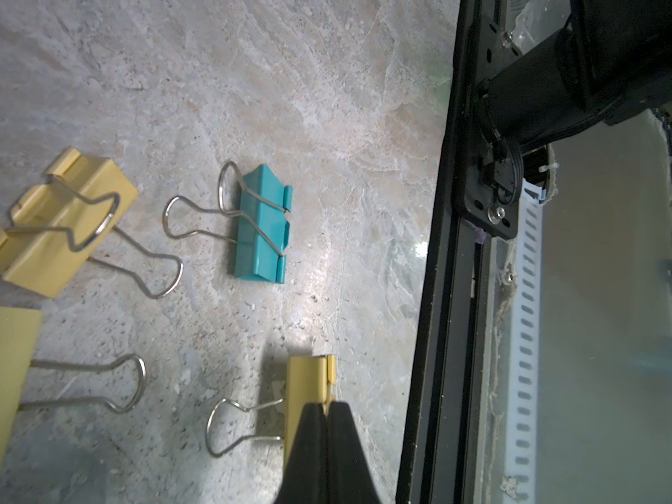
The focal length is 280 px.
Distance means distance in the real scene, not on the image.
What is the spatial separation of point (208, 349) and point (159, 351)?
0.020 meters

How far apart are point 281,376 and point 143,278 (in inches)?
3.08

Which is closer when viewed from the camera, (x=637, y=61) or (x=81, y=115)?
(x=81, y=115)

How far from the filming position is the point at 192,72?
0.146 metres

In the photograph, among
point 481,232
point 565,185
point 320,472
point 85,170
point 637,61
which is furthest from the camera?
point 565,185

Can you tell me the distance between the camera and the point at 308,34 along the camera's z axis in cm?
18.7

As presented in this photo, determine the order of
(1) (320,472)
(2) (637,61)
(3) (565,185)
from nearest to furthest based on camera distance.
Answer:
1. (1) (320,472)
2. (2) (637,61)
3. (3) (565,185)

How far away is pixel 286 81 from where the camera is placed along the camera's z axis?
0.173 meters

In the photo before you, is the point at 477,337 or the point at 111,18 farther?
the point at 477,337

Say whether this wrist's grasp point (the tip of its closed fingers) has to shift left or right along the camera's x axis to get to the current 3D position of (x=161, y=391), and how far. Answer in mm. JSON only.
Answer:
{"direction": "left", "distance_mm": 72}

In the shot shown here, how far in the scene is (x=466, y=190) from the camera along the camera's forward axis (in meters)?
0.224

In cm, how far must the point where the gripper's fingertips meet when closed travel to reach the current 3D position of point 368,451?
8.9

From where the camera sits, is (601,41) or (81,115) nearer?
(81,115)

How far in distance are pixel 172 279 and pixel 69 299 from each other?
0.121 ft

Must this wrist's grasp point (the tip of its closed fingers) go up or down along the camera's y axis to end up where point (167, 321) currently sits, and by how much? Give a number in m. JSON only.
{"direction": "up", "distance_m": 0.023}

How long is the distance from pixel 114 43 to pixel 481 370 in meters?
0.285

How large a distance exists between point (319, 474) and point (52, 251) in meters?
0.111

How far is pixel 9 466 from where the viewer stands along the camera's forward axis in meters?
0.093

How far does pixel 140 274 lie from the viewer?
0.120 m

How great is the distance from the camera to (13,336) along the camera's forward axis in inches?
3.51

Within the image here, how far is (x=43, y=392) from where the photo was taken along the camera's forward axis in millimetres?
100

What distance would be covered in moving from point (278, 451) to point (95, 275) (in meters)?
0.112

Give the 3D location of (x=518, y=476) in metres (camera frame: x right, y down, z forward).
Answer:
(0.136, 0.156, 0.212)

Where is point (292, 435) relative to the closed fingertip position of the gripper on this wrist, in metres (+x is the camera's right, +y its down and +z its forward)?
(-0.015, 0.020, 0.022)

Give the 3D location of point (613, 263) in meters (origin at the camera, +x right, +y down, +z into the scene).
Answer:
(0.338, 0.013, 0.358)

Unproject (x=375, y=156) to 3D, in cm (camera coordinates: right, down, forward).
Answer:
(2.7, -6.2, 19.8)

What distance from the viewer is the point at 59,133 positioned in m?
0.114
